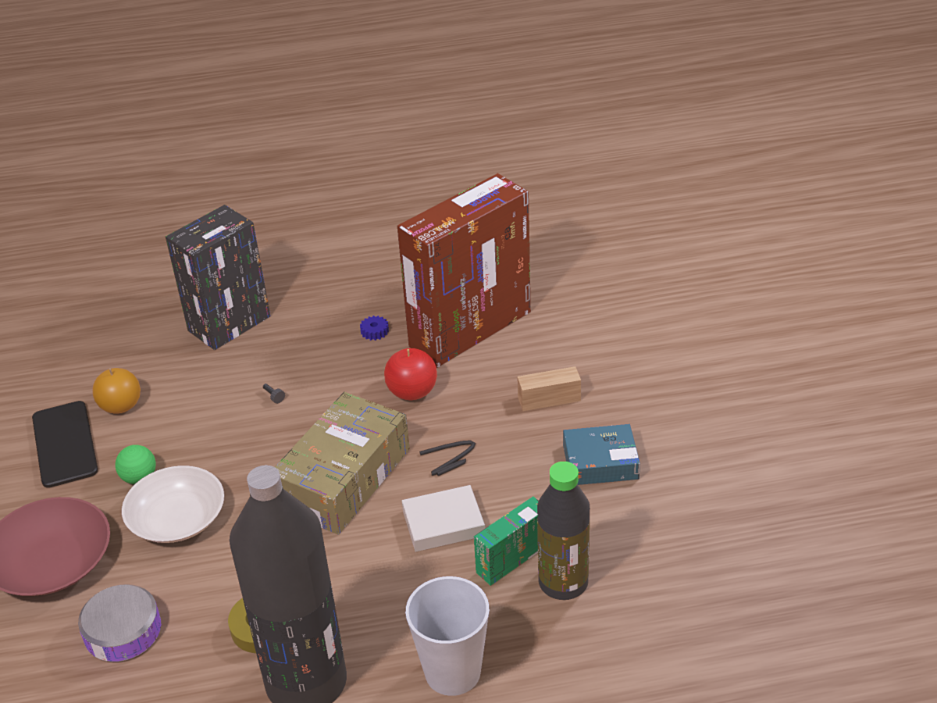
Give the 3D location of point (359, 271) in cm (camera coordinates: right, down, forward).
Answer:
(-16.1, -11.8, 195.5)

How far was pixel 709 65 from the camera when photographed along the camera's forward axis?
7.779ft

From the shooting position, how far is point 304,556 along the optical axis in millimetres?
1238

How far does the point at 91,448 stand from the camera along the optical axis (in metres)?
1.684

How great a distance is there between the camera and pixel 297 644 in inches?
51.38

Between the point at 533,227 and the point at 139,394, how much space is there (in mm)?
650

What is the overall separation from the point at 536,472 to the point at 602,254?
458mm

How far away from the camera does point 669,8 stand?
8.348ft

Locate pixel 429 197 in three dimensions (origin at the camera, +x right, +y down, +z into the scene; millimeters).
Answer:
(-62, -244, 2094)

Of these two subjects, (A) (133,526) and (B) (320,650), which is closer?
(B) (320,650)

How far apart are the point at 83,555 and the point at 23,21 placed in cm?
145.9

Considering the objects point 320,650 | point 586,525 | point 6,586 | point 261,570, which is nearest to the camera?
point 261,570

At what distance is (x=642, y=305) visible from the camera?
1865mm

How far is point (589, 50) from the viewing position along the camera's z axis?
7.980ft

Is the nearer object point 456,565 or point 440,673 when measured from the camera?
point 440,673

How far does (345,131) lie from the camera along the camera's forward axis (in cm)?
225.5

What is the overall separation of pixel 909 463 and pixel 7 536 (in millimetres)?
1087
